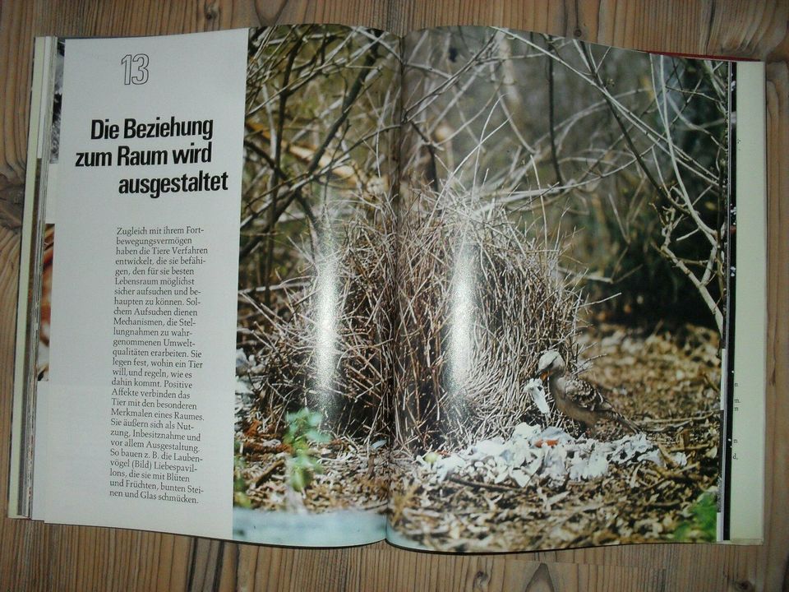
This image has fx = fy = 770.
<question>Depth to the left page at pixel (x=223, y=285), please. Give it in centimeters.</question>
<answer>About 42.0 centimeters.</answer>
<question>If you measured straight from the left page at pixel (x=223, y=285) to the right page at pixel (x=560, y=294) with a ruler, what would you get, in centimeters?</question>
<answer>About 18.5 centimeters.</answer>
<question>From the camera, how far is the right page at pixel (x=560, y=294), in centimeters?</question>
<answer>About 41.9 centimeters.</answer>
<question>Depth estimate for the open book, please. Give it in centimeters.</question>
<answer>About 41.5 centimeters.</answer>
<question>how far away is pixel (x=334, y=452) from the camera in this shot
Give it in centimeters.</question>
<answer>About 40.7 centimeters.</answer>
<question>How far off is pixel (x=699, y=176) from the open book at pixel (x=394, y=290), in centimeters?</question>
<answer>About 18.5 centimeters.</answer>
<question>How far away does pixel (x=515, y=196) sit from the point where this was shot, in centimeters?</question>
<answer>About 41.4 centimeters.</answer>
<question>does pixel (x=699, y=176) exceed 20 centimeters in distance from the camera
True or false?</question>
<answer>True.</answer>
